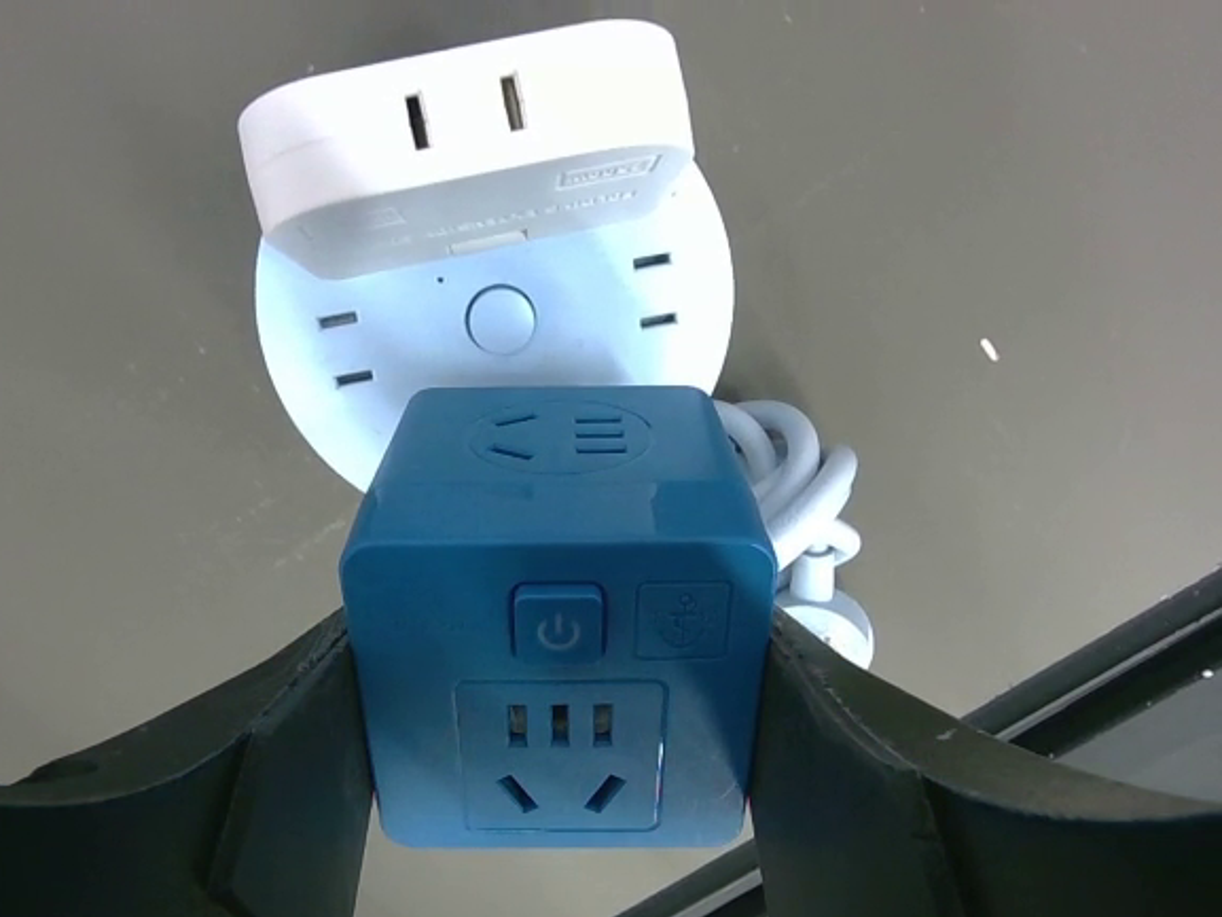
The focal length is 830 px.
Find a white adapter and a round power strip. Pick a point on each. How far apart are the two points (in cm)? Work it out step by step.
White adapter: at (414, 159), depth ~ 10.9 cm
Round power strip: at (613, 306), depth ~ 17.5 cm
Offset across the image ~ 3.1 cm
Depth offset = 17.5 - 10.9 = 6.6 cm
Straight-line distance = sqrt(offset across the image**2 + depth offset**2) = sqrt(3.1**2 + 6.6**2) = 7.3 cm
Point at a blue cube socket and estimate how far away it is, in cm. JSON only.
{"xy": [560, 562], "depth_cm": 10.9}
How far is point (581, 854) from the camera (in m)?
0.290
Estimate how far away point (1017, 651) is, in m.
0.272
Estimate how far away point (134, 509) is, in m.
0.214
